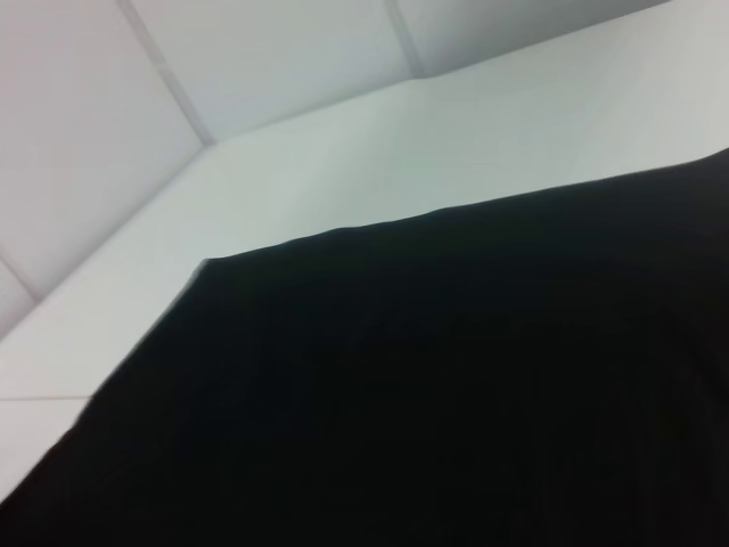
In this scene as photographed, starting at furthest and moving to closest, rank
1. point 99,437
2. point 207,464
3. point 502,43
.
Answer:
point 502,43 > point 99,437 > point 207,464

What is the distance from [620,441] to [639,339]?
0.073 metres

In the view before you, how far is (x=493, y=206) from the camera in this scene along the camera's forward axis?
0.571 meters

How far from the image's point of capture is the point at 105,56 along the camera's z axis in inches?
39.83

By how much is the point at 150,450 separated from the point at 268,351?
11.1 cm

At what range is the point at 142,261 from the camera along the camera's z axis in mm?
852

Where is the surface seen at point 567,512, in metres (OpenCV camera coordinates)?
(0.087, 0.105, 0.310)

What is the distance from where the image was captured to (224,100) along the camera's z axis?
3.589 ft

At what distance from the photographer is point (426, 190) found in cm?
66.0

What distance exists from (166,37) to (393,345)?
2.554ft

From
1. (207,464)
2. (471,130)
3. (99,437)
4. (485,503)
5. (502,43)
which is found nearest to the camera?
(485,503)

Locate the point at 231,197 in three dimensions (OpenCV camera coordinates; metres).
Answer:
(-0.182, -0.103, 0.900)

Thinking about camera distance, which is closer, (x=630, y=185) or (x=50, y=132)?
(x=630, y=185)

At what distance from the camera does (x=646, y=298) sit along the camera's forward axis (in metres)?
0.407

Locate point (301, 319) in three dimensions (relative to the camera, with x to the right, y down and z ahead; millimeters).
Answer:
(-57, 35, 560)

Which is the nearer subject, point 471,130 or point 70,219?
point 471,130

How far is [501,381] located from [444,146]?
0.380 m

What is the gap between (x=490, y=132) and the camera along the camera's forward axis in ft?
2.310

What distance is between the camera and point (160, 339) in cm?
63.9

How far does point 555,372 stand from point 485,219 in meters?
0.199

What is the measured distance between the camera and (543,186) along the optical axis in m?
0.569

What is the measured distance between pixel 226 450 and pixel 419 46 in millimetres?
659

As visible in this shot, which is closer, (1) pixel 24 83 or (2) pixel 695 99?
(2) pixel 695 99
